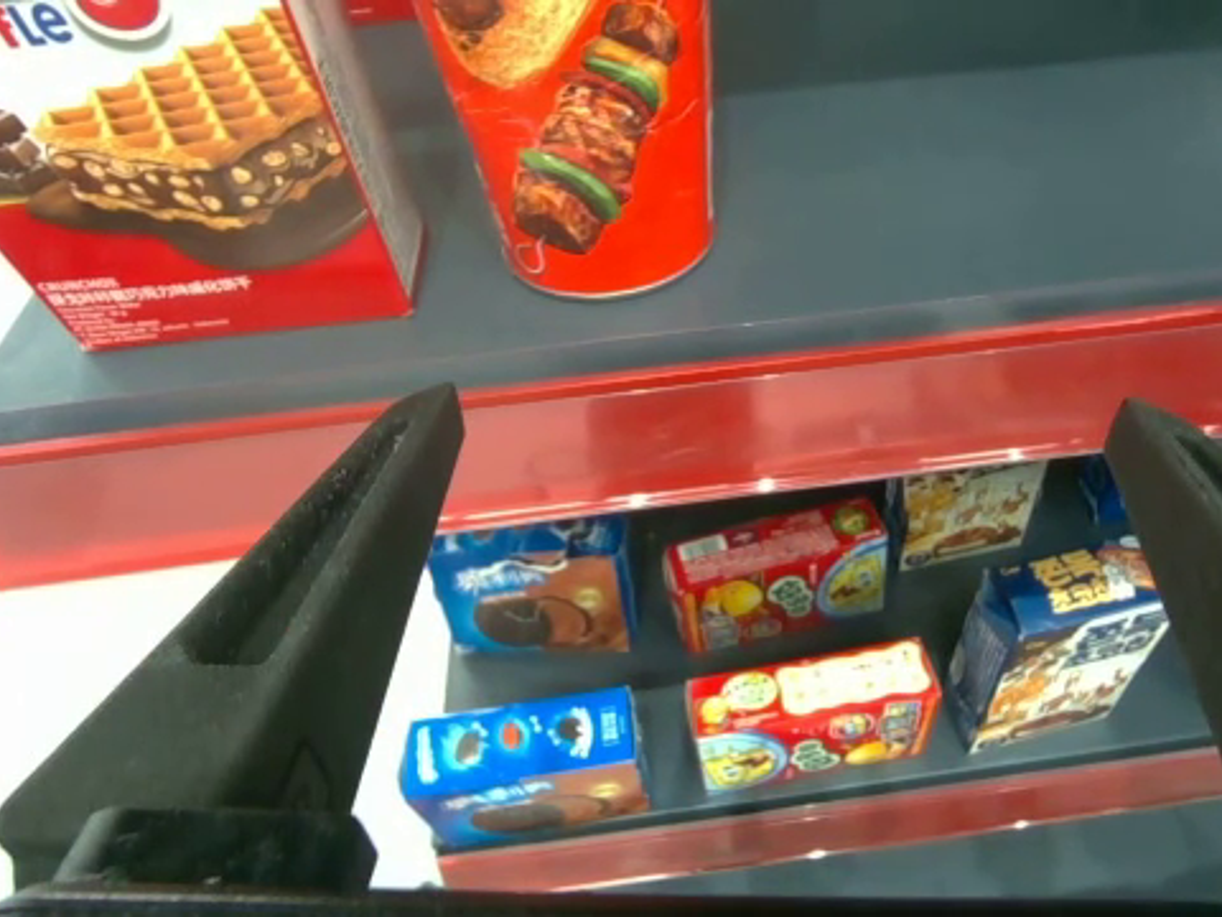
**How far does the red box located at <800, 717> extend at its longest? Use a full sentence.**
Judging from the image, the red box located at <800, 717> is about 13.8 cm long.

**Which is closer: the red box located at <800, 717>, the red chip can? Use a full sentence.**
The nearer to the camera, of the red box located at <800, 717> and the red chip can, is the red chip can.

